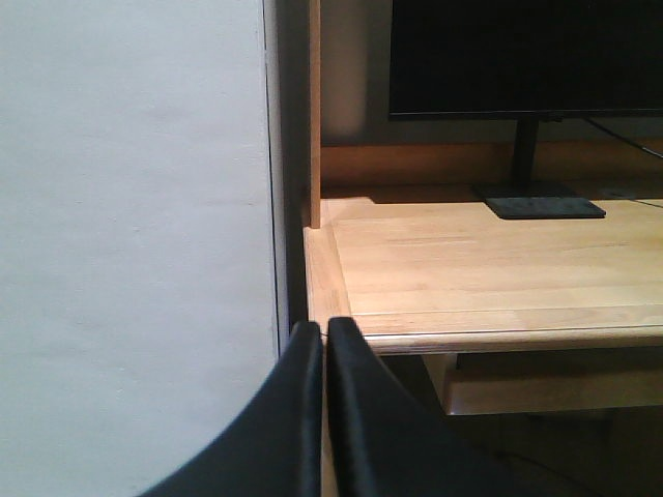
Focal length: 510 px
[request] Tell me which of the surface at (x=479, y=392) and the surface at (x=630, y=108) sits nearer to the lens.
[reply] surface at (x=479, y=392)
[request] Estimate depth: the surface at (x=472, y=146). Report lengths in cm. Digits only.
[reply] 100.0
[request] Depth of the surface at (x=387, y=247) from the viewer? Report lengths in cm. Digits only.
[reply] 72.8
[request] As seen in the photo, which lies farther from the camera: the surface at (x=473, y=331) or the surface at (x=503, y=38)?
[reply] surface at (x=503, y=38)
[request] How far do you reckon the surface at (x=479, y=392) is from the surface at (x=387, y=247)? Report lengths in cm. Digits only.
[reply] 23.4
[request] What distance separates the surface at (x=524, y=186) from the camera? Report lengths in cm. Digits only.
[reply] 95.3
[request] Q: distance between the surface at (x=503, y=38) and the surface at (x=473, y=331)? Report lengths in cm. Digits only.
[reply] 48.9
